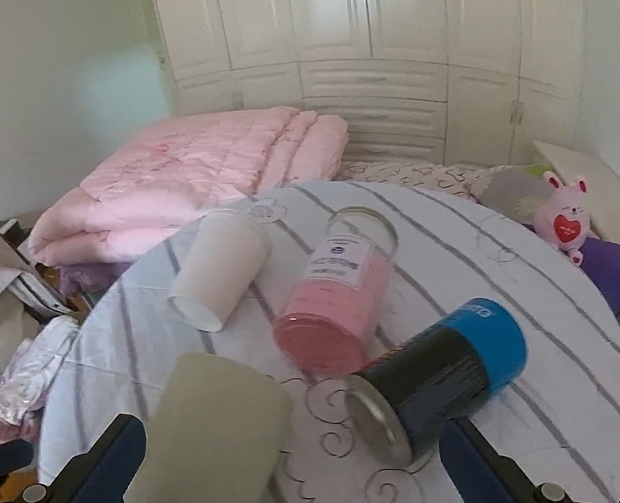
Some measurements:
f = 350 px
> What's the range from the camera to the pink jar at (337,305)?
It's roughly 218 mm from the lens.
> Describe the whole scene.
A round table with a striped, swirl-patterned cover stands in a bedroom, holding several items that include a white cup-like object, a pink container, a dark can and a pale green object. Behind it are a pink quilt and a wall of white cabinets and drawers. Two dark gripper fingers show at the bottom of the view.
> Estimate the depth separation of the spot at (410,58) relative to the spot at (432,499).
1444 mm behind.
> What's the depth of the folded pink quilt at (194,179) in this frame?
The camera is 972 mm from the folded pink quilt at (194,179).
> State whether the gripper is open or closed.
The gripper is open.
> Tell me the distance between the camera and the spot at (313,218).
Maybe 411 mm.
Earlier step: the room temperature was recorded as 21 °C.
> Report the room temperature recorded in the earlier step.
The recorded room temperature was 21 °C.
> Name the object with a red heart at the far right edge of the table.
A pink toy animal
